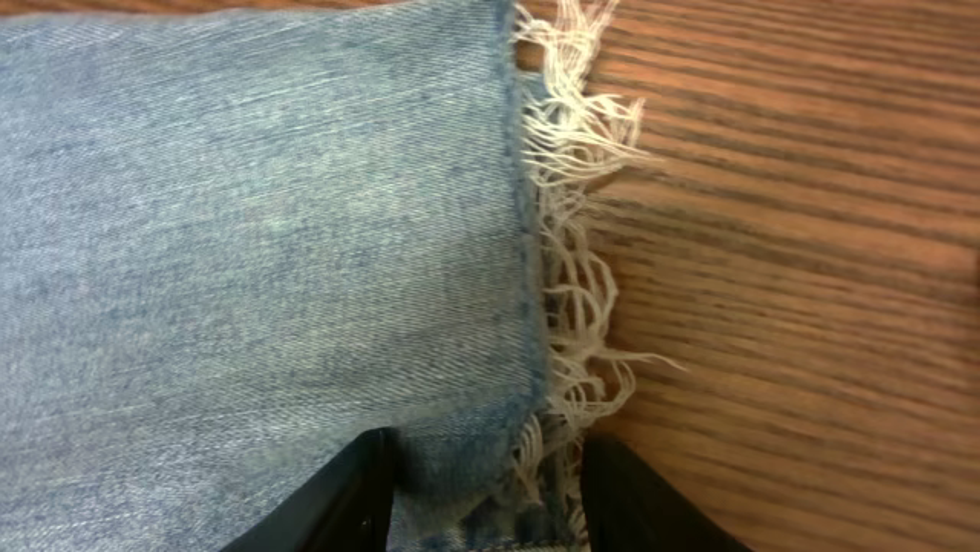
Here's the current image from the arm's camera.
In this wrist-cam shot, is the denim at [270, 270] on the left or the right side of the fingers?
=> Left.
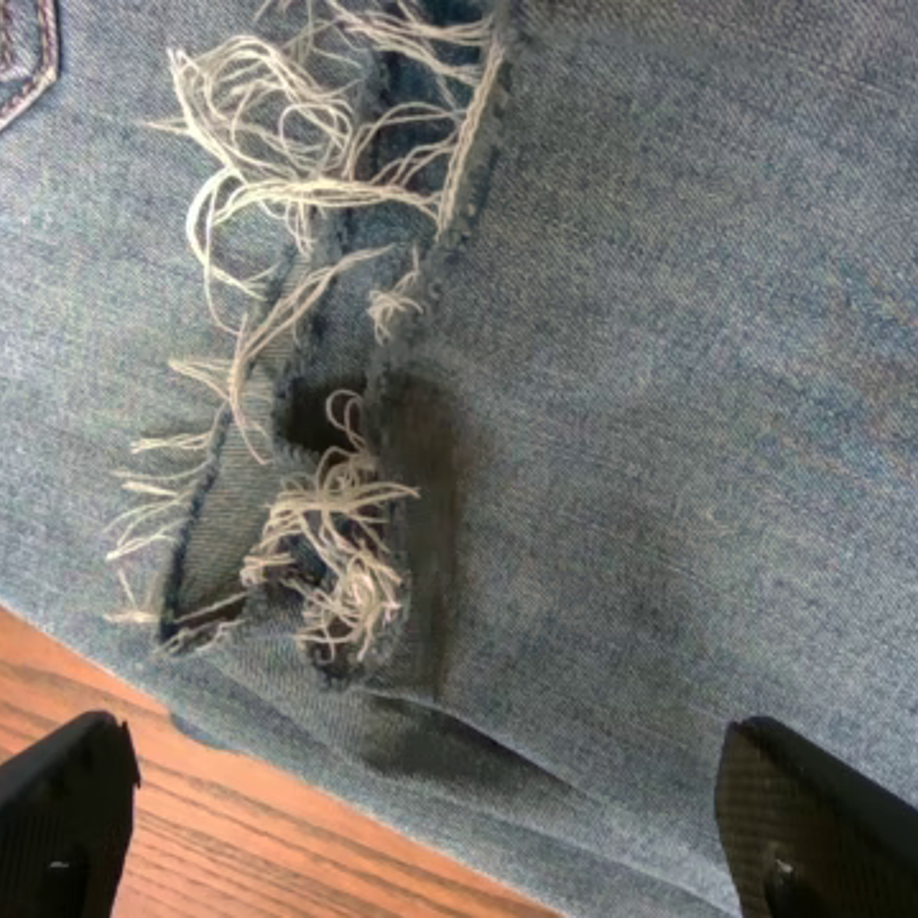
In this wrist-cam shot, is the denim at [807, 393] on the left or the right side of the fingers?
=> Right.
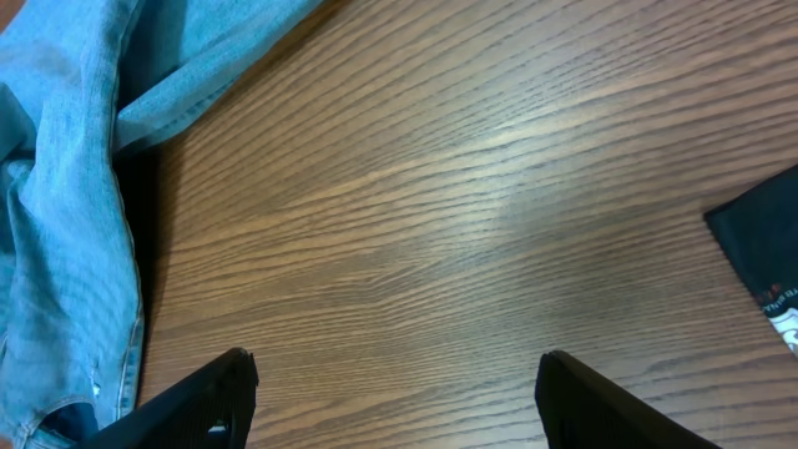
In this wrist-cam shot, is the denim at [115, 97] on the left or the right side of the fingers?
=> Left.
